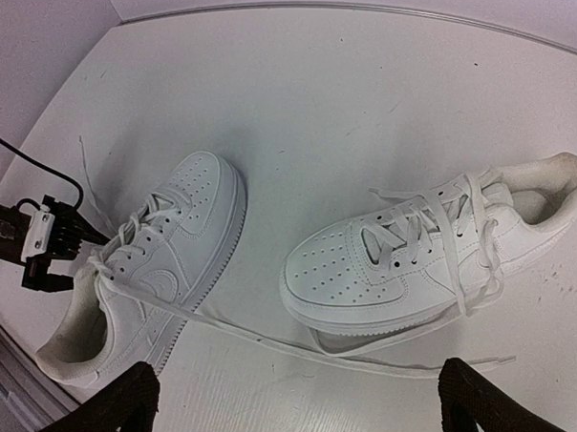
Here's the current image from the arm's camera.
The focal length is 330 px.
<question>Gripper needs to go left or right to reach the shoe at 160,267? Tell me briefly.</question>
<answer>Going by the photo, left.</answer>
<question>find the forward offset of the shoe at 160,267 from the fingertips along the tool axis
[cm] Tell me briefly.</question>
<answer>That'd be 16 centimetres.</answer>
